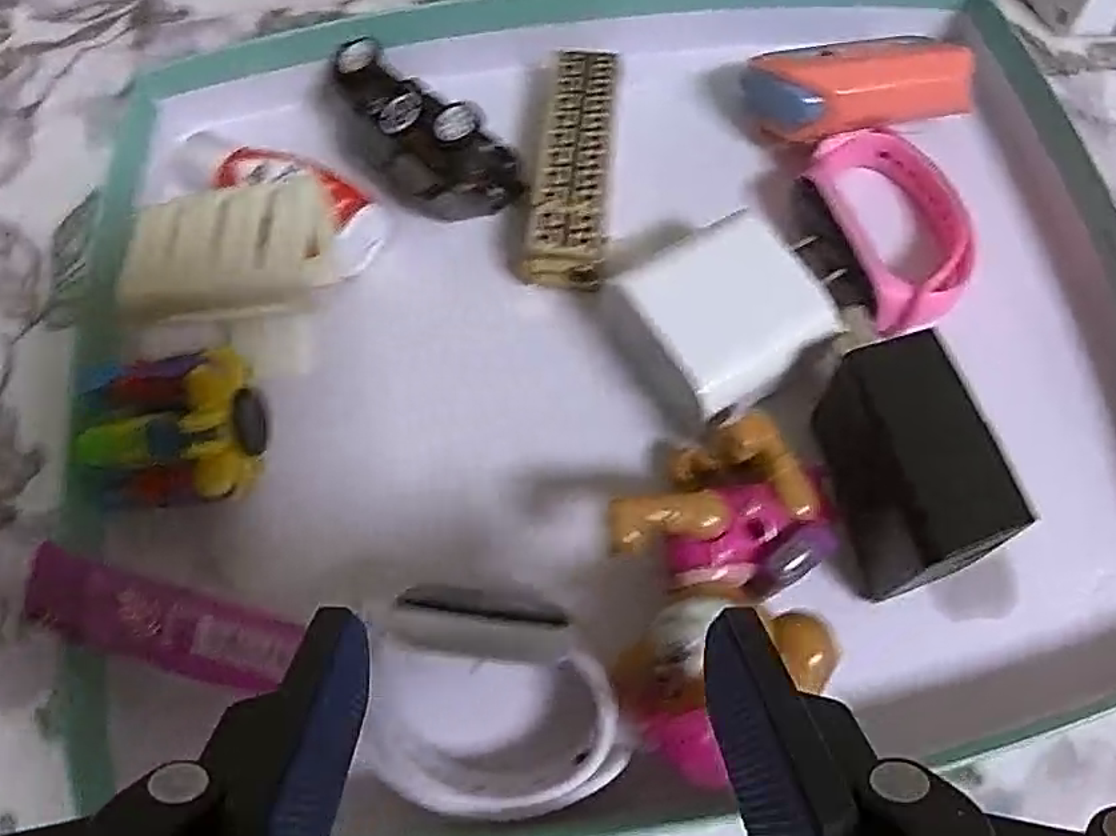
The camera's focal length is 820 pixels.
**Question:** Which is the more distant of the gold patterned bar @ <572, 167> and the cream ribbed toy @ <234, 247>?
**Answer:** the gold patterned bar

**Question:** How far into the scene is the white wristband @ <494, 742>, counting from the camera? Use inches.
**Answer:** 7.0 inches

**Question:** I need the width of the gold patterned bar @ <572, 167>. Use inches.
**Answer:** 0.9 inches

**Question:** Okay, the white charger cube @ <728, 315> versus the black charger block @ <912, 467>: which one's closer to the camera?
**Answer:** the black charger block

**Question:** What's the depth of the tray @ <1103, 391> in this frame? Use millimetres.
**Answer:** 196 millimetres

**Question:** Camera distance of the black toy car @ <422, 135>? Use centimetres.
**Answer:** 20.6 centimetres

